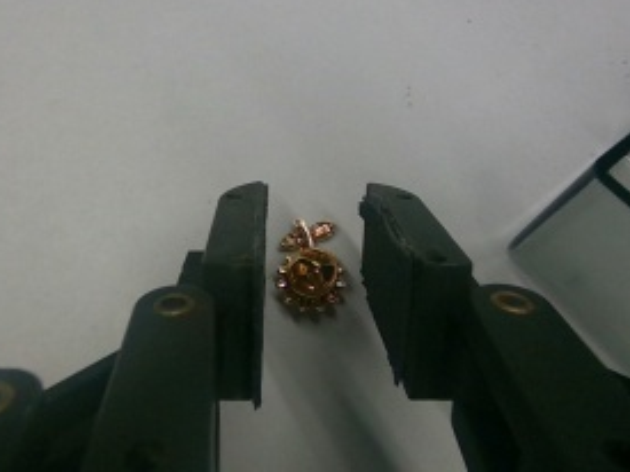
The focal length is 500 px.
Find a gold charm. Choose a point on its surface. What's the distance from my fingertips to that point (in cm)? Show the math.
Where the fingertips would meet: pixel (311, 225), depth ≈ 11.2 cm
Gold charm: pixel (310, 282), depth ≈ 10.7 cm
Forward = object depth − fingertip depth = 10.7 − 11.2 = -0.5 cm
Right of the fingertips ≈ -0.1 cm
Down from the fingertips ≈ 1.2 cm
Distance = √(forward² + right² + down²) = √((-0.5)² + (-0.1)² + 1.2²) = 1.3 cm
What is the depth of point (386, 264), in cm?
8.2
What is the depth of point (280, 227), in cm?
11.7
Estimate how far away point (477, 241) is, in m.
0.115
